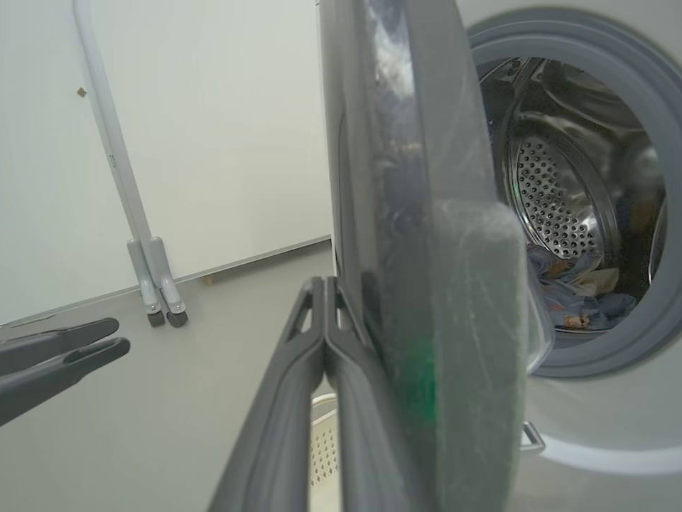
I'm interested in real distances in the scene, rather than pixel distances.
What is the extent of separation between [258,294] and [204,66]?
0.742m

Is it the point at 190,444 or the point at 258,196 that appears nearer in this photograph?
the point at 190,444

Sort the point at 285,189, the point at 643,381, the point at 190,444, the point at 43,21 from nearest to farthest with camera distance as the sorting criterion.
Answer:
the point at 643,381
the point at 190,444
the point at 43,21
the point at 285,189

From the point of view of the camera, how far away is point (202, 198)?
3.734ft

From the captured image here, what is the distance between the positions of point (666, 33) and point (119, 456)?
3.126 ft

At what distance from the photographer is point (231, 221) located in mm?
1204

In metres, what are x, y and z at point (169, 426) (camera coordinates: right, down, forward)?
(-0.383, 0.379, 0.710)

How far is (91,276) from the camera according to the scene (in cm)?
105.2

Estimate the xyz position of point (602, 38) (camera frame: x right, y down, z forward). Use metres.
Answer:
(0.176, -0.146, 0.249)

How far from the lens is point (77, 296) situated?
104.8 centimetres

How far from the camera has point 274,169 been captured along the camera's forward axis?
48.01 inches

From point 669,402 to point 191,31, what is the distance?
125.4 centimetres

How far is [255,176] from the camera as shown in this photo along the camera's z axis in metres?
1.196

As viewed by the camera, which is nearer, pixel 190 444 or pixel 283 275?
pixel 190 444

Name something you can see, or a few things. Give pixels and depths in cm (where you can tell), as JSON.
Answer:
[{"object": "door", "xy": [425, 212]}, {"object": "wheeled stand", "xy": [159, 284], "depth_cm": 113.9}]

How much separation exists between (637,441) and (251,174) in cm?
114.6

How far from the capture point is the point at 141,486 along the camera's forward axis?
57.9 cm

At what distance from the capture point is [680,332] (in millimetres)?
251
